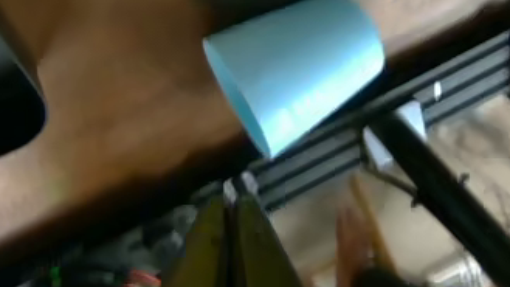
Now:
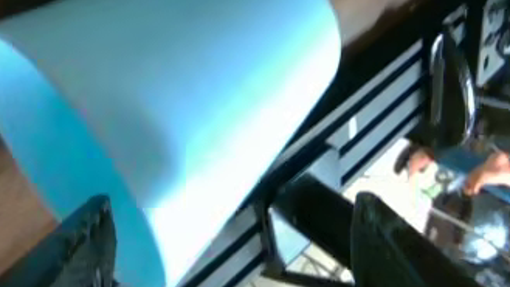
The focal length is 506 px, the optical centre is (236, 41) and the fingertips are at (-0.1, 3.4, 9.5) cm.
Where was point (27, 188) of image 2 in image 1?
[226, 100]
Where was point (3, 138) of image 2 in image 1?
[216, 77]
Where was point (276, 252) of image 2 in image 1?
[370, 157]
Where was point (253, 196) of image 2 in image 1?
[350, 124]
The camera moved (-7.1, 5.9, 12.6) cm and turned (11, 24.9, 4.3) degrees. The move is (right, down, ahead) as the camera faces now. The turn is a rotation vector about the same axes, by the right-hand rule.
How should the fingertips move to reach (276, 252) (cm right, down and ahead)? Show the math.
In image 1: (370, 157)
Lens distortion: small
With the camera's turn undone = (370, 157) rotated by (-11, -24.9, -4.3) degrees = (160, 260)
Shift in x = 160 - 276 = -116 px
Pixels from centre = 160 - 236 = -76 px
Depth = (focal length * move right - pixels from centre * move ahead) / shift = (506 * (-7.1) - (-76) * 12.6) / (-116) = (-3592.6 - (-957.6)) / (-116) = -2635 / (-116) = 22.7 cm
Right of the camera = (x - centre x) * depth / focal length = (276 - 236) * 22.7 / 506 = 1.8 cm
Down from the camera = (y - centre y) * depth / focal length = (252 - 41) * 22.7 / 506 = 9.5 cm
From the fingertips = (right, down, depth) - fingertips = (1.8, 9.5, 22.7) - (-0.1, 3.4, 9.5) = (1.9, 6.1, 13.2) cm
Would closing now pinch that exact spot? no
